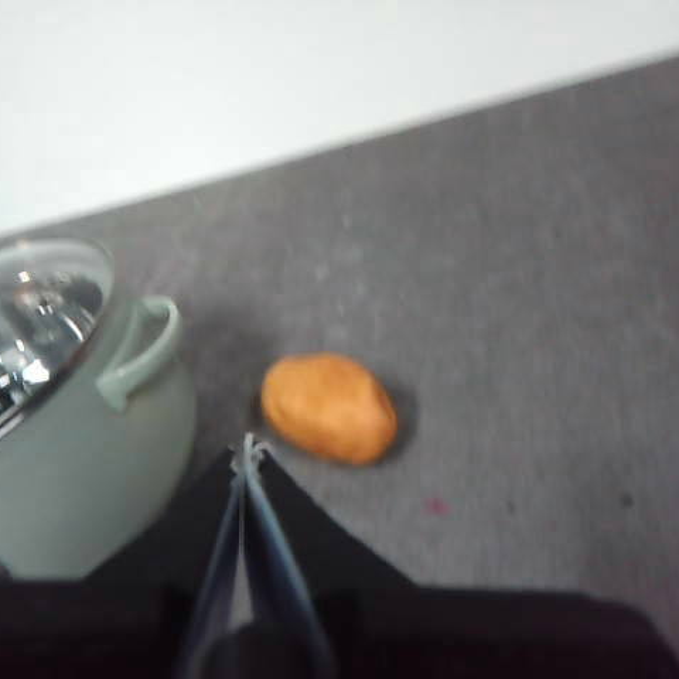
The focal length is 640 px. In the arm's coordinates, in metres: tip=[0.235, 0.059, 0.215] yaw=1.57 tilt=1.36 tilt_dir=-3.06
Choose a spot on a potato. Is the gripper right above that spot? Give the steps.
Potato: pixel (331, 408)
Where the gripper would land: below the image
Error right in the image ≈ -0.002 m
Error up in the image ≈ 0.178 m
Image right, in the arm's axes = (cos(yaw), sin(yaw)) = (cos(1.57), sin(1.57)) = (0.001, 1.000)
Image up, in the arm's axes = (-sin(yaw), cos(yaw)) = (-1.000, 0.001)
Move = error right * image right + error up * image up = -0.002 * (0.001, 1.000) + 0.178 * (-1.000, 0.001) = (-0.178, -0.002) m
Goal = tip + move = (0.235, 0.059) + (-0.178, -0.002) = (0.057, 0.057) m
Length of the move = sqrt((-0.178)^2 + (-0.002)^2) = 0.178 m
Lined up (within 0.02 m)? 0.178 >= 0.02, so no
